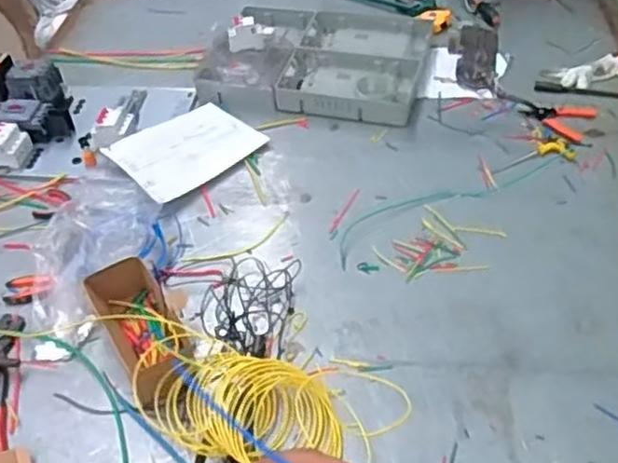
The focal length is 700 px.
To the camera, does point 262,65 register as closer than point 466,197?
No

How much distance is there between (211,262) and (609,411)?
2.244ft

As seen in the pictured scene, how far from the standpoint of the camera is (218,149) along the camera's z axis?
1.432 m

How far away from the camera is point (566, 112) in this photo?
1.495m

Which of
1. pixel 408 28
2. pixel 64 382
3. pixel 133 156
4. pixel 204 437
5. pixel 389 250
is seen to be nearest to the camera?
pixel 204 437

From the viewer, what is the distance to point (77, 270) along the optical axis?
1185 millimetres

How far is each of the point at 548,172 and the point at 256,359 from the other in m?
0.694

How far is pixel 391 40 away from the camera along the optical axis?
1.654m

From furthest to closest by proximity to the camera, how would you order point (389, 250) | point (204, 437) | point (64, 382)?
1. point (389, 250)
2. point (64, 382)
3. point (204, 437)

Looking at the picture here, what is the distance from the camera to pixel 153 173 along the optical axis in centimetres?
137.6

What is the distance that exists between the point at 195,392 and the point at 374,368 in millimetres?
282

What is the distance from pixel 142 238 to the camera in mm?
1234

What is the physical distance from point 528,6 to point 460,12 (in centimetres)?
16.5

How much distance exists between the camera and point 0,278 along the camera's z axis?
4.130ft

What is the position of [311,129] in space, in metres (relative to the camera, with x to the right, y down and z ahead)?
(0.005, -0.220, 1.487)

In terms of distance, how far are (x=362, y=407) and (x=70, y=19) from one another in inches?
58.35

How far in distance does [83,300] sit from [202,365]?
271 millimetres

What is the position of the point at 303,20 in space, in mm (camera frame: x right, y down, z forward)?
(-15, -530, 1730)

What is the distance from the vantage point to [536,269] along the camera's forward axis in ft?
3.923

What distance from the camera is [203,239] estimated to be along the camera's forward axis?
129.6 cm

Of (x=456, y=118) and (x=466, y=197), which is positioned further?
(x=456, y=118)

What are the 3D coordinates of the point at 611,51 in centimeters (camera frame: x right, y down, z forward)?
(68.3, -40.9, 159.9)
